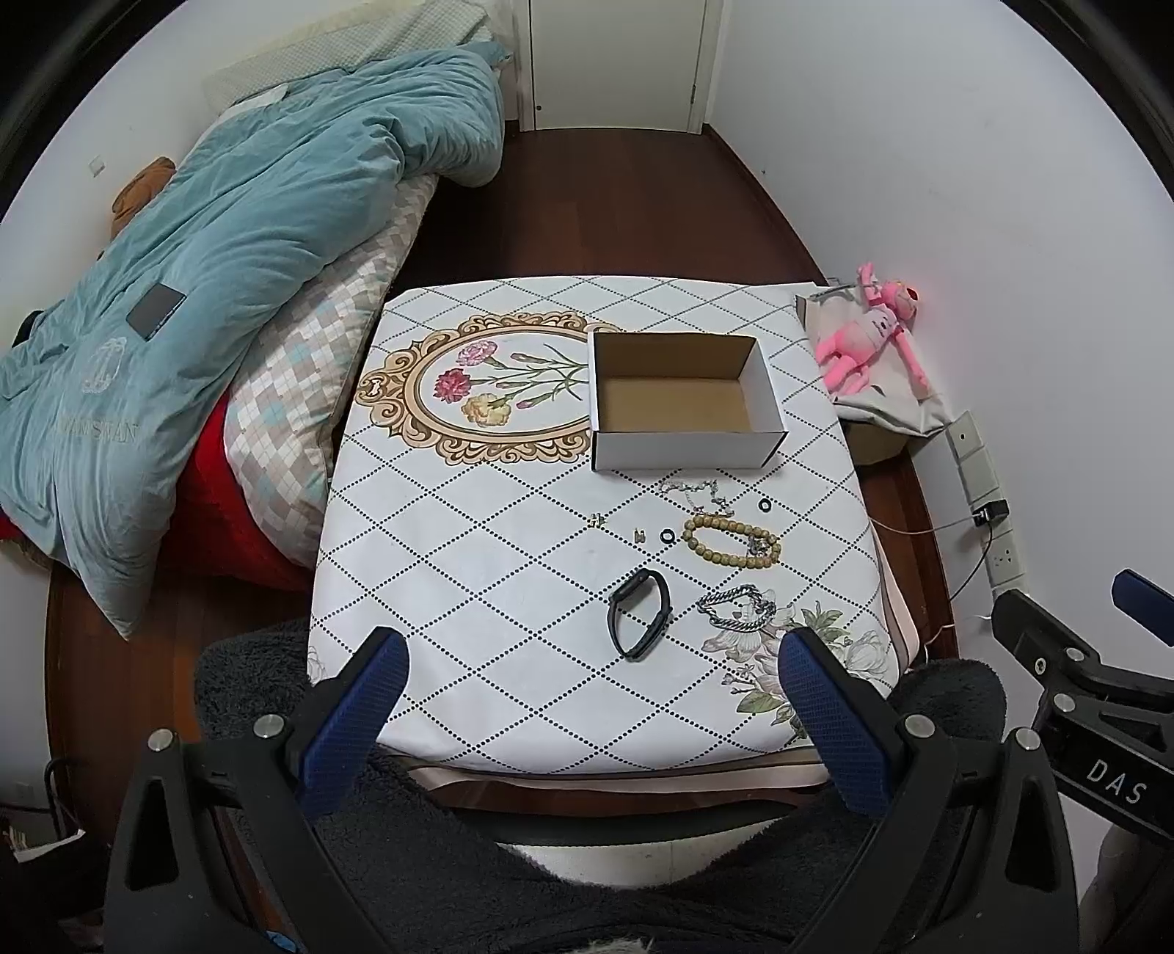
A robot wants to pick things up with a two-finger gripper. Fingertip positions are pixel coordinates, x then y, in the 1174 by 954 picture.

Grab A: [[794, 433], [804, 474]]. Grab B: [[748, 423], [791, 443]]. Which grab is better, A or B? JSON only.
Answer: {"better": "B", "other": "misses"}

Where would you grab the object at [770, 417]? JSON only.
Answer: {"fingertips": [[706, 429], [712, 473]]}

